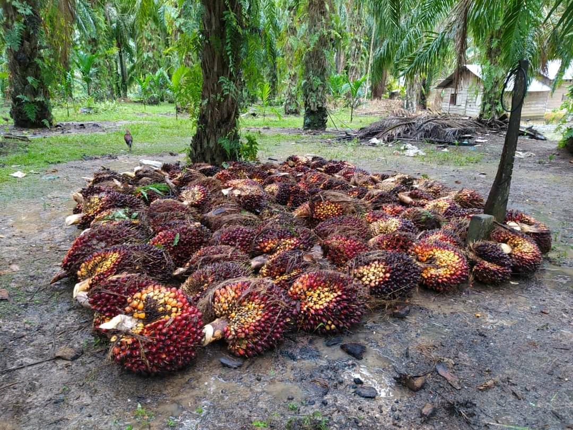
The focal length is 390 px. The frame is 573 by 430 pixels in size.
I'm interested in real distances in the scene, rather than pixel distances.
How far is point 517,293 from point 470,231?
1.73 ft

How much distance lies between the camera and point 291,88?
19.1 metres

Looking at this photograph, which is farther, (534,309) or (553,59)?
(553,59)

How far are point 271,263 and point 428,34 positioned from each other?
20.4ft

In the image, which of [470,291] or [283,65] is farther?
[283,65]

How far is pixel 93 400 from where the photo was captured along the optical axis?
1537 mm

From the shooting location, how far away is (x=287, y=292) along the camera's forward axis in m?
2.03

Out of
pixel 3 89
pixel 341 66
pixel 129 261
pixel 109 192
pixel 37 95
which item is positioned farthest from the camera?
pixel 341 66

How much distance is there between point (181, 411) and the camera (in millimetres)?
1486

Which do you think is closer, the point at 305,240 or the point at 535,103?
the point at 305,240

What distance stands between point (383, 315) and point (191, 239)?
4.21ft

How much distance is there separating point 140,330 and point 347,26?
28.9 metres

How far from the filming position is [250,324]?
70.1 inches

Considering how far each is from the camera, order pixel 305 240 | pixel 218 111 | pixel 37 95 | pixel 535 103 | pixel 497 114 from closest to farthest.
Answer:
pixel 305 240
pixel 218 111
pixel 37 95
pixel 497 114
pixel 535 103

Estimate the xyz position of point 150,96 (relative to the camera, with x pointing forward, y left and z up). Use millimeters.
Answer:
(25203, 8739, 7610)

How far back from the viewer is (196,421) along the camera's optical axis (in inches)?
56.8

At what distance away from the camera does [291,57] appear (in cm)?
1477

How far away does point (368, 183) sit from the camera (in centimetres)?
412

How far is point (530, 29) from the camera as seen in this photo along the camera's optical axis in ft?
17.2

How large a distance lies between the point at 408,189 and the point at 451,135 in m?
7.57

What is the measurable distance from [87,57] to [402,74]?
15687mm

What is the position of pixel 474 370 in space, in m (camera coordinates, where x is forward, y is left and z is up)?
(1.73, -0.83, -0.69)

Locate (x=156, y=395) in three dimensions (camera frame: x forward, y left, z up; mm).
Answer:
(1563, 519, -720)
